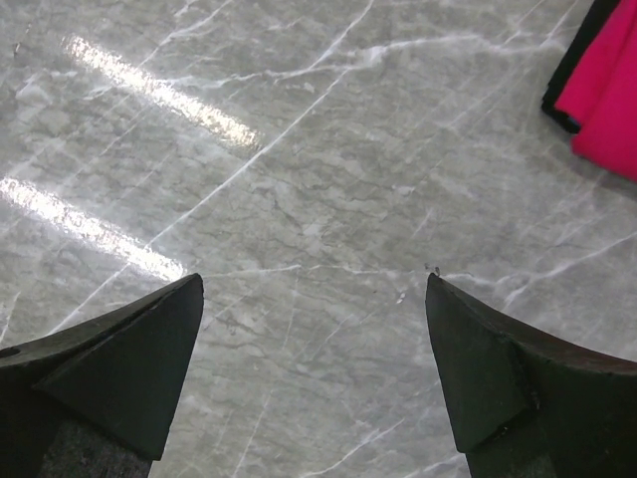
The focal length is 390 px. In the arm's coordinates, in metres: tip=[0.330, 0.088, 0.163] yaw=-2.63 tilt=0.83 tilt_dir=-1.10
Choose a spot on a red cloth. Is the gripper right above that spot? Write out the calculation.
Red cloth: at (598, 95)
Where the gripper would land: (312, 251)
Offset right in the image: about 0.192 m
Offset up in the image: about 0.109 m
Image right, in the arm's axes = (cos(yaw), sin(yaw)) = (cos(-2.63), sin(-2.63)) = (-0.872, -0.490)
Image up, in the arm's axes = (-sin(yaw), cos(yaw)) = (0.490, -0.872)
Move = offset right * image right + offset up * image up = 0.192 * (-0.872, -0.490) + 0.109 * (0.490, -0.872) = (-0.114, -0.189) m
Goal = tip + move = (0.330, 0.088) + (-0.114, -0.189) = (0.216, -0.101) m
Length of the move = sqrt((-0.114)^2 + (-0.189)^2) = 0.221 m
Lined up (within 0.02 m)? 0.221 >= 0.02, so no
